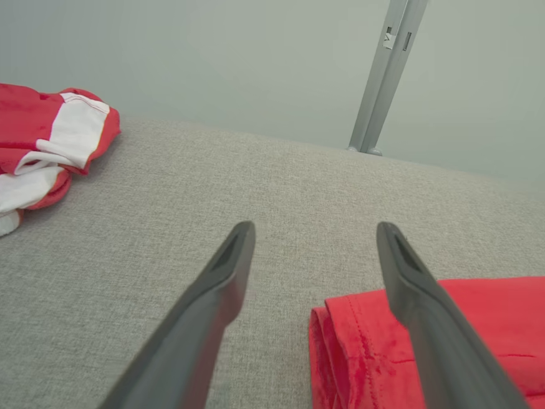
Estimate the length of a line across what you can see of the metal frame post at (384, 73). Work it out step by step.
Real size ≈ 6.9 cm
Edges: (370, 69), (400, 78)
Size in pixels = √((400 - 370)² + (78 - 69)²) = 31 px
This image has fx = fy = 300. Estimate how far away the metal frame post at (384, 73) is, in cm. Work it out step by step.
Depth = focal length · real size / size in pixels = 300 · 6.9 / 31 = 66.8 cm
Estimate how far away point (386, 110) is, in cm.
70.3
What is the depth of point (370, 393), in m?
0.132
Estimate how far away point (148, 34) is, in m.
0.590
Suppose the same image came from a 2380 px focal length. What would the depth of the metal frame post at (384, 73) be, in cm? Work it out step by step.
Depth = focal length · real size / size in pixels = 2380 · 6.9 / 31 = 529.7 cm
